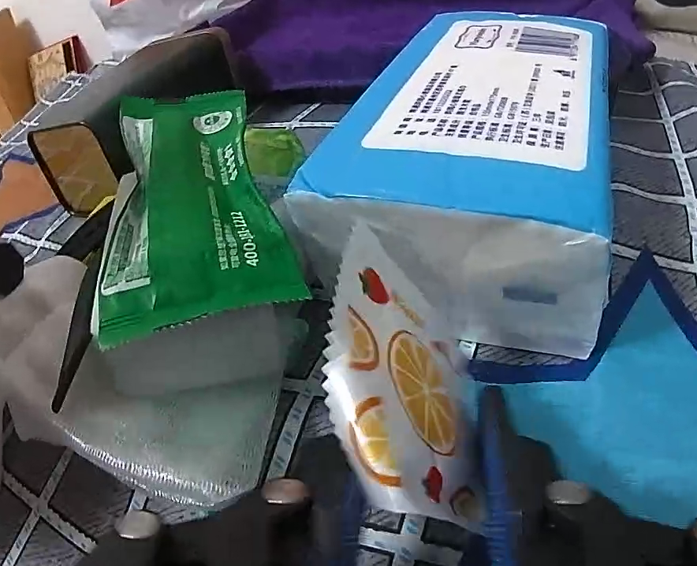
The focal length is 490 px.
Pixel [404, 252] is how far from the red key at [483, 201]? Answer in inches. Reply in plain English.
No red key in view, so I can't say.

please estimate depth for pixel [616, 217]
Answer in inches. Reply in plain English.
Estimated at 6.8 inches.

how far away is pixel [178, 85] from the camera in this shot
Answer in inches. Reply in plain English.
Somewhere near 9.8 inches.

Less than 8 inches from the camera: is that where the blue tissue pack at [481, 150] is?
yes

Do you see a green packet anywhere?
yes

